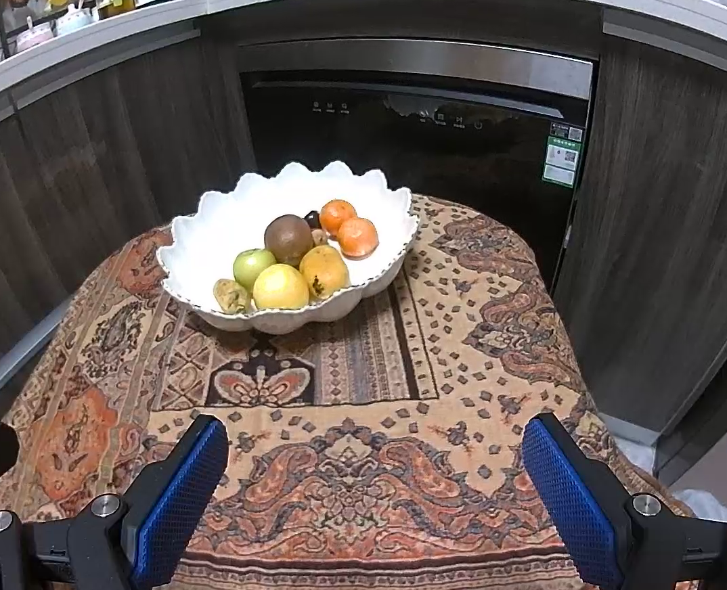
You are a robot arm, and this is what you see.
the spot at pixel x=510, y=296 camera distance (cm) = 41.8
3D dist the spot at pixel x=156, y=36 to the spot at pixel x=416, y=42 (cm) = 43.1
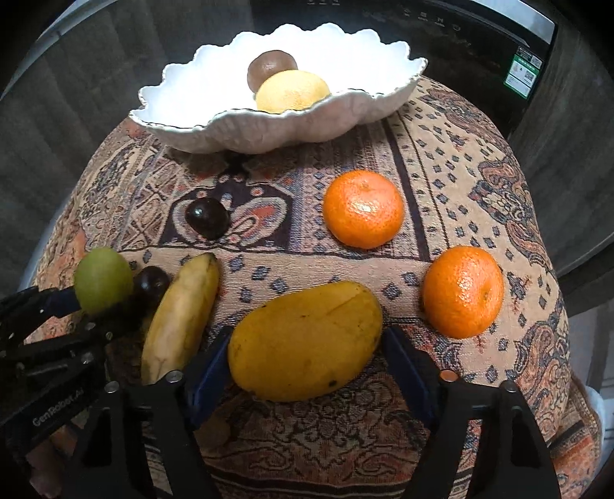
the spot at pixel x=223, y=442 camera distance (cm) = 8.9
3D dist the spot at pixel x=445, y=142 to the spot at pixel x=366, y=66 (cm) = 13.1
